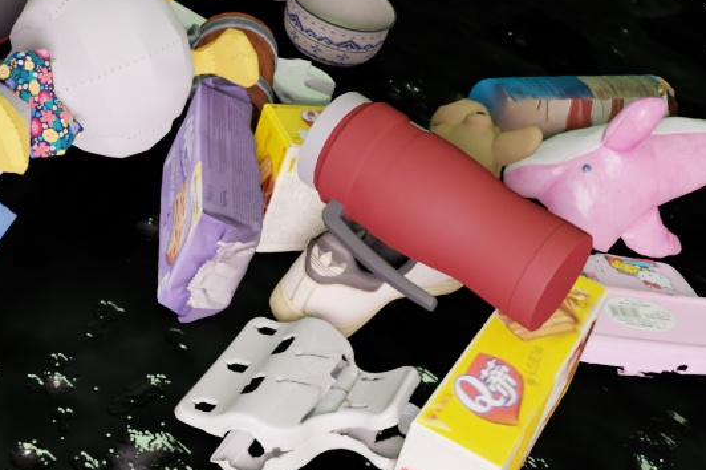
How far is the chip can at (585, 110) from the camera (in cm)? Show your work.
Edge pixels: (468, 98), (675, 93)
Real size across the view ≈ 21.2 cm
Size in the image = sqrt((675 - 468)^2 + (98 - 93)^2) = 207 px
Focal length ≈ 1220 px
Depth = focal length * real size / size in the image = 1220 * 21.2 / 207 = 124.9 cm
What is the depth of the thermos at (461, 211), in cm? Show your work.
Edge pixels: (304, 139), (562, 302)
Real size across the view ≈ 21.0 cm
Size in the image = sqrt((562 - 304)^2 + (302 - 139)^2) = 305 px
Depth = focal length * real size / size in the image = 1220 * 21.0 / 305 = 84.0 cm
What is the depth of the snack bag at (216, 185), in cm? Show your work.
Edge pixels: (216, 76), (207, 317)
Real size across the view ≈ 18.6 cm
Size in the image = sqrt((216 - 207)^2 + (317 - 76)^2) = 241 px
Depth = focal length * real size / size in the image = 1220 * 18.6 / 241 = 94.2 cm
